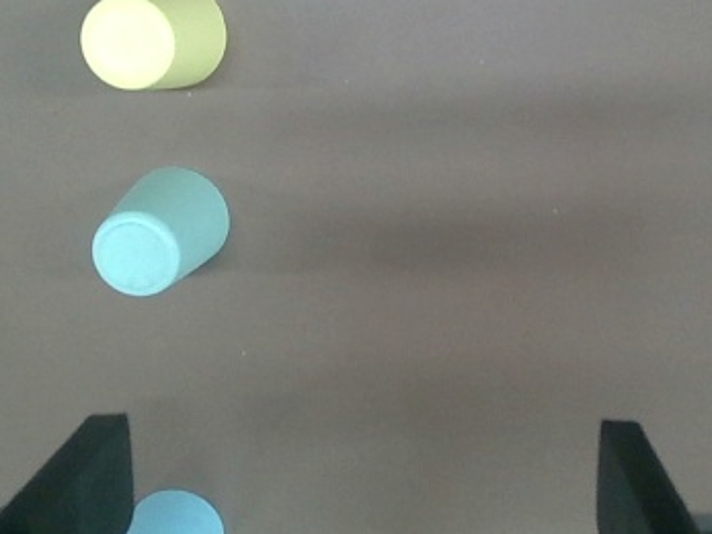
Sorting detections by x descending, would the yellow cup at pixel column 159, row 33 come before or after an object sitting exactly at the image centre? after
For the yellow cup at pixel column 159, row 33 to stay on its side of the gripper but get farther away, must it move left or right in the camera's view? left
